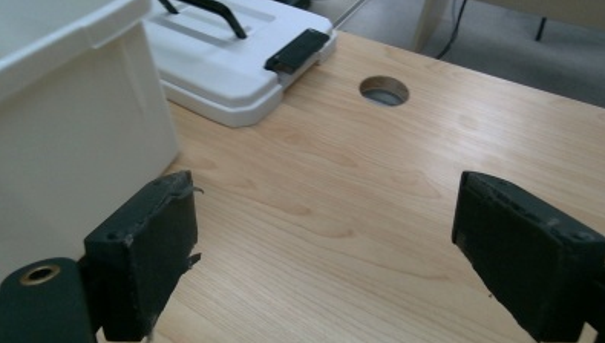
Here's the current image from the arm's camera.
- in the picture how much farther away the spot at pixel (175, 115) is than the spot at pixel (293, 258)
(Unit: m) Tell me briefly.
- Around 0.081 metres, I think.
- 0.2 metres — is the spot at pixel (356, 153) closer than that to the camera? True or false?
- false
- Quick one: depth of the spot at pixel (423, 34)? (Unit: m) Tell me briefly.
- About 1.325 metres.
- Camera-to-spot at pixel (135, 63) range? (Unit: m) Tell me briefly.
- Around 0.185 metres.
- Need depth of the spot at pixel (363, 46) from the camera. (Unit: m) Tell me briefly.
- Roughly 0.376 metres.
